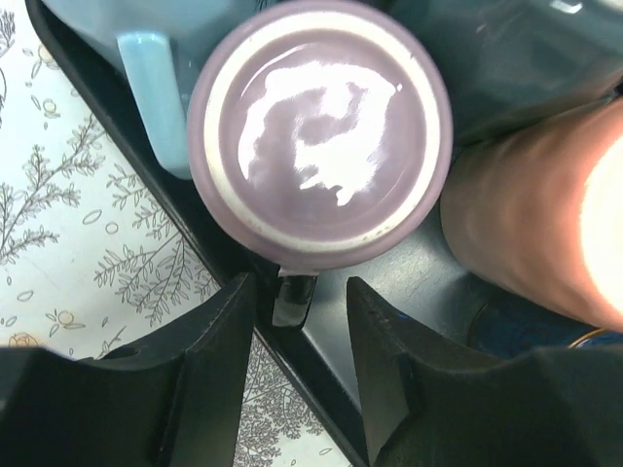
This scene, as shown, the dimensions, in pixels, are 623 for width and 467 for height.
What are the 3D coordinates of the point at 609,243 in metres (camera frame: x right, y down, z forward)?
(0.095, 0.002, 0.117)

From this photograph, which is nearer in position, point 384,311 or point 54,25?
point 384,311

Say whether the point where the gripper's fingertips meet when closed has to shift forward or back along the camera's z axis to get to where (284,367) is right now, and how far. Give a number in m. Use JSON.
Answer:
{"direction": "forward", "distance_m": 0.036}

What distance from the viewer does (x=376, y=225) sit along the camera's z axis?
0.115m

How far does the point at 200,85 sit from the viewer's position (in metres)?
0.111

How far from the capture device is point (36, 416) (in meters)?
0.035

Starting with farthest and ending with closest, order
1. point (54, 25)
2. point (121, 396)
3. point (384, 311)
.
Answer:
point (54, 25)
point (384, 311)
point (121, 396)

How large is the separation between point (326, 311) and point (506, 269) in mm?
93

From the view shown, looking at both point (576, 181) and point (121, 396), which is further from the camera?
point (576, 181)

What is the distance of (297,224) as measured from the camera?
115mm

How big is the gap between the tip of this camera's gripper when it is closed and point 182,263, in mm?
82

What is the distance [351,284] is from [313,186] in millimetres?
41

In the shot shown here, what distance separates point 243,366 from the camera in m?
0.127

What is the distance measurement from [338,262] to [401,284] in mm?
101

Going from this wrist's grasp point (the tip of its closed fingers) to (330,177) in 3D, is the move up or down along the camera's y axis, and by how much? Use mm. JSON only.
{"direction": "up", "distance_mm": 36}

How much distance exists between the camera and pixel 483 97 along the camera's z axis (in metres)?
0.123

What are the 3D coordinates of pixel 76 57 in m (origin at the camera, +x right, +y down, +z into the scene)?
(-0.102, -0.080, 0.169)

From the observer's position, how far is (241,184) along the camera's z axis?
113 millimetres

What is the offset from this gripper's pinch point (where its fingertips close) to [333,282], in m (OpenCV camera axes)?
(0.017, 0.007, 0.057)

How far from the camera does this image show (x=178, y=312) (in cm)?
20.4

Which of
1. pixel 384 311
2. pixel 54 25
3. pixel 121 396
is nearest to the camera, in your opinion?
pixel 121 396

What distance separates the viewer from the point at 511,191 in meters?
0.141

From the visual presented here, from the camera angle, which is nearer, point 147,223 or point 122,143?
point 122,143

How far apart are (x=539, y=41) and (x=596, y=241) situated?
0.063 metres

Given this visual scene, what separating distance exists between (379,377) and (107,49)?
0.134 m

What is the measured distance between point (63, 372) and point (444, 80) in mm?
134

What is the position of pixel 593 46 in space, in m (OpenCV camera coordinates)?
(0.071, -0.047, 0.093)
